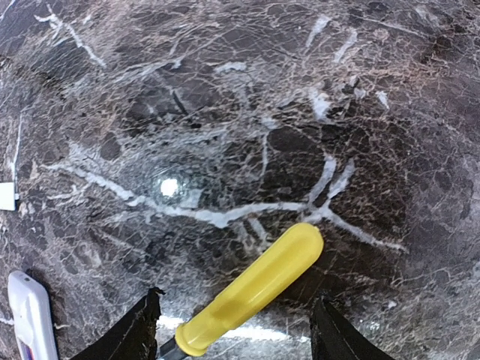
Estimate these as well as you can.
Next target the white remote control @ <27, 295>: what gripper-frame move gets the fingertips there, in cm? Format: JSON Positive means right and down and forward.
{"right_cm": -15.1, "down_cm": 4.7, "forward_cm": 2.1}
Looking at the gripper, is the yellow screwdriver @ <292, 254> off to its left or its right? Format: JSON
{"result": "right"}
